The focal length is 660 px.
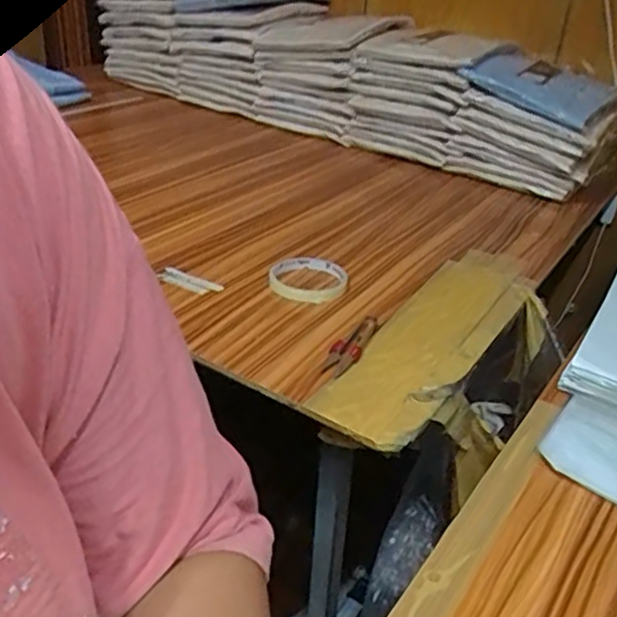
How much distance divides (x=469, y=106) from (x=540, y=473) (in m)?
0.707

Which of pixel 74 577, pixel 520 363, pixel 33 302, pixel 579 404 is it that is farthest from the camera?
pixel 520 363

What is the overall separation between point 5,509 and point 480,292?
626mm

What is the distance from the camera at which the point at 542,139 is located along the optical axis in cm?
102.6

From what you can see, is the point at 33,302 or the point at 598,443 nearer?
the point at 33,302

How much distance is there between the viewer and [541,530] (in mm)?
468

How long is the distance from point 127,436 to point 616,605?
0.324m

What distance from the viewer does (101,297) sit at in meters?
0.248

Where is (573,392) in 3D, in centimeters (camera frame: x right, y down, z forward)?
(23.6, 7.4, 59.0)

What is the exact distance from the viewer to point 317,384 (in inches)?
23.36

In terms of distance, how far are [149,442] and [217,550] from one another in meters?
0.069

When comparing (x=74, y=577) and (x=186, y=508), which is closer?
(x=74, y=577)

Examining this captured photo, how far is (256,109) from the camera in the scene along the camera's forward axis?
1320 mm

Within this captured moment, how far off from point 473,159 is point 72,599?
38.55 inches

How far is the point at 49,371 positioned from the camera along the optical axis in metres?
0.232

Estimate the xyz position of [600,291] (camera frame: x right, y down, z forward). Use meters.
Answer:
(0.469, -0.027, 1.066)

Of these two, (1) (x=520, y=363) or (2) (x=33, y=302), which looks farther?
(1) (x=520, y=363)

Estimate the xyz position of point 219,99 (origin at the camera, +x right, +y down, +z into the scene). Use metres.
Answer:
(-0.184, -0.432, 1.367)

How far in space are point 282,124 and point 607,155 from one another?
63.2cm

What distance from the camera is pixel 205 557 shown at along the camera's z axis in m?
0.305

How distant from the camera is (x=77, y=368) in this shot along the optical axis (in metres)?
0.242

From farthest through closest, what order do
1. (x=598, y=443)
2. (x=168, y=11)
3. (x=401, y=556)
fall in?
1. (x=168, y=11)
2. (x=401, y=556)
3. (x=598, y=443)

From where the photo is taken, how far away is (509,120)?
1.029 meters
